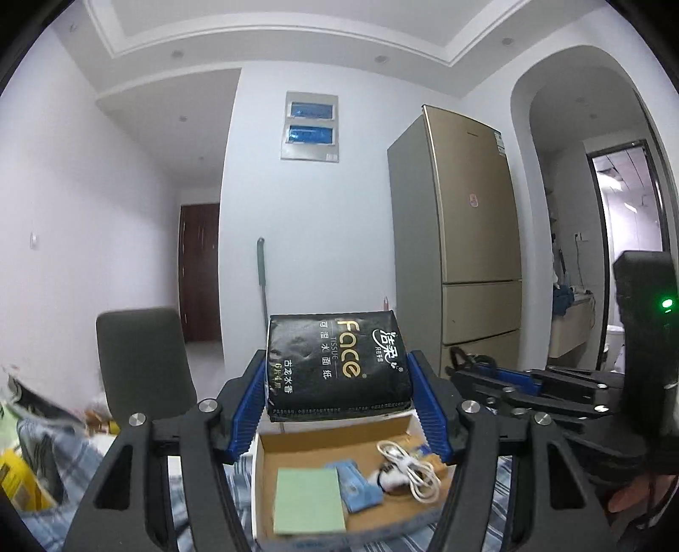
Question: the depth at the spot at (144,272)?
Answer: 2.41 m

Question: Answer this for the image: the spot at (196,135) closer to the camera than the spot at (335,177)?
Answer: Nope

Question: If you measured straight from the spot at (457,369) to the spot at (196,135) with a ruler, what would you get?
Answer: 2.93 m

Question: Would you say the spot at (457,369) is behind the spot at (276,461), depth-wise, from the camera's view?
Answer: Nope

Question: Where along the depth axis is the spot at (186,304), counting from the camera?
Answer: 3.51 m

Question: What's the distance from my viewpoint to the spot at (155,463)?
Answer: 0.05 m

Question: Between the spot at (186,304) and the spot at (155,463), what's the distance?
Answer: 4.15 m

